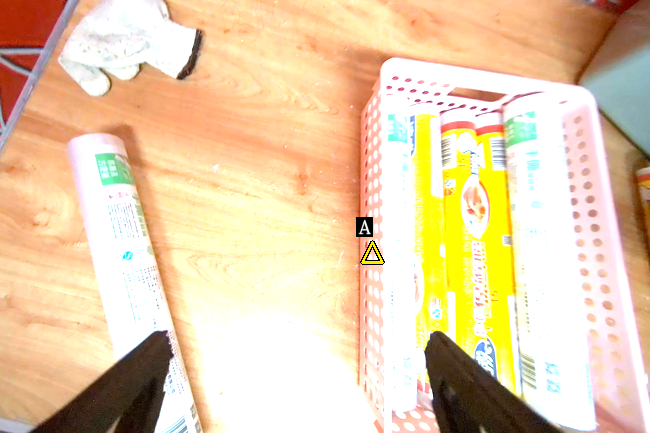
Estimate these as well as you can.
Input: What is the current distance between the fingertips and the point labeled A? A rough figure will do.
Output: approx 19 centimetres
